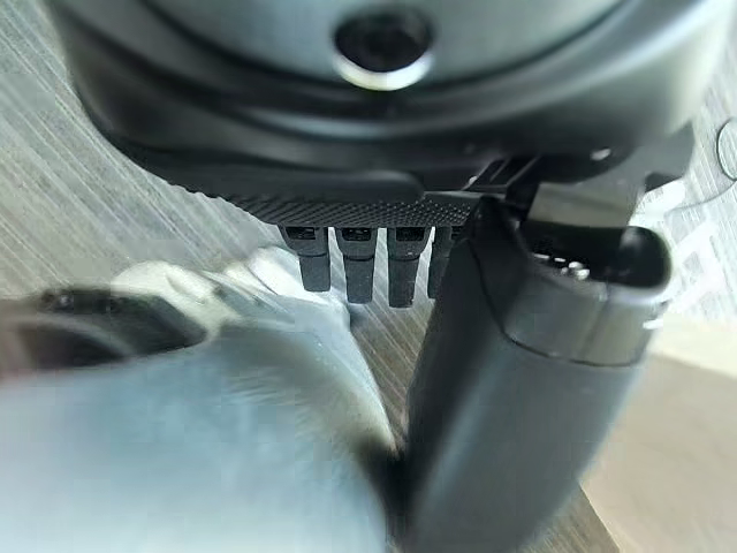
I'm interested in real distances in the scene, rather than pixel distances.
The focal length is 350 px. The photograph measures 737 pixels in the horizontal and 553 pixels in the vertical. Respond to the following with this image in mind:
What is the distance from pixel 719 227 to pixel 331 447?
1.04 metres

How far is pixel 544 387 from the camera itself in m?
0.06

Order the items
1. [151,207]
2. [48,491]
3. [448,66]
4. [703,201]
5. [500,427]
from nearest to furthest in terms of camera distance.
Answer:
1. [448,66]
2. [500,427]
3. [48,491]
4. [151,207]
5. [703,201]

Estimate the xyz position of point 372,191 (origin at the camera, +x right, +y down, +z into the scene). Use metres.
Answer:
(-0.002, -0.018, 0.062)

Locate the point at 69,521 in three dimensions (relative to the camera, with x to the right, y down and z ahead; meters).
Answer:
(-0.077, 0.056, 0.084)

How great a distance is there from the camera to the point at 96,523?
86 millimetres

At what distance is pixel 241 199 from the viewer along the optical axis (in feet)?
0.24

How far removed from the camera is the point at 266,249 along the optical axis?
2.002 feet

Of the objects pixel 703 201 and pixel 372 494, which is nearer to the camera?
pixel 372 494

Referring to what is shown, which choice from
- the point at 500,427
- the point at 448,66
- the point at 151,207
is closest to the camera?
the point at 448,66

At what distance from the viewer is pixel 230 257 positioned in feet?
1.98

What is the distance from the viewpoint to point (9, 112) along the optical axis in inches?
20.28

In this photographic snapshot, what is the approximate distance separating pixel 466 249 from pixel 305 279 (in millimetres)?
108

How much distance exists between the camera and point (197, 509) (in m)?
0.07

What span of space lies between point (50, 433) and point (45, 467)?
1.3cm

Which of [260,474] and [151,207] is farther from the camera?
[151,207]

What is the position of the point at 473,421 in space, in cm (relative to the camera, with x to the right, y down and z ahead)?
(1.7, 2.4, 6.6)

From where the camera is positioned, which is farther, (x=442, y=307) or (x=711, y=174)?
(x=711, y=174)

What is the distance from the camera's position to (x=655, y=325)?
55 millimetres

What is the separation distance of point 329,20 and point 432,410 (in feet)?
0.22

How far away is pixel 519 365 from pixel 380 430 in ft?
0.18

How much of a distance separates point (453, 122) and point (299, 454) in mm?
80

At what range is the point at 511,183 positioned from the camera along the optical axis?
60 millimetres
